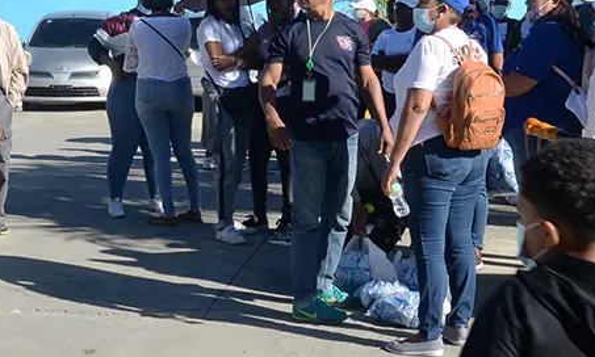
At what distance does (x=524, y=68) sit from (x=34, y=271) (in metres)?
3.27

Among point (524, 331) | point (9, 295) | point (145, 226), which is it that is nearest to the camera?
point (524, 331)

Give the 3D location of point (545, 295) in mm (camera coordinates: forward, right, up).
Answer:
(2711, 487, -231)

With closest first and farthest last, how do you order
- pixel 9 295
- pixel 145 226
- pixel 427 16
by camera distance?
pixel 427 16, pixel 9 295, pixel 145 226

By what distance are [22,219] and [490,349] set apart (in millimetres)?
7900

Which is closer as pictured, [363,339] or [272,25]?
[363,339]

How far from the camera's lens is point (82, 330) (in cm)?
704

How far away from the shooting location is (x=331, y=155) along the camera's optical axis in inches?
281

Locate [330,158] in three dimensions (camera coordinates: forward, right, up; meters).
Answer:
(7.15, 0.17, 0.11)

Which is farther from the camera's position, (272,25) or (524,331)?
(272,25)

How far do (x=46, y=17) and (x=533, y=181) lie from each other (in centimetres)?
1873

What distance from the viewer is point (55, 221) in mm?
10148

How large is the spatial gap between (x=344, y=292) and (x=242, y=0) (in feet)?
9.32

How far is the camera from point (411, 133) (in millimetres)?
6268

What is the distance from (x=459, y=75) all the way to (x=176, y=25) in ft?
11.7

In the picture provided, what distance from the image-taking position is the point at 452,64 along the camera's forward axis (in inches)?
249

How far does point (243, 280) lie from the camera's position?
27.0ft

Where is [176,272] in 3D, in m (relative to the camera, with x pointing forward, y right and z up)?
(8.45, -0.76, -0.59)

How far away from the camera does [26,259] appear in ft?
28.8

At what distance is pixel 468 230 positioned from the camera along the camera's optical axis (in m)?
6.66

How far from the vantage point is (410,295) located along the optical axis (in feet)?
23.6

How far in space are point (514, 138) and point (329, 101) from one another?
1.71 m

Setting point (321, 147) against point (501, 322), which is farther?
point (321, 147)
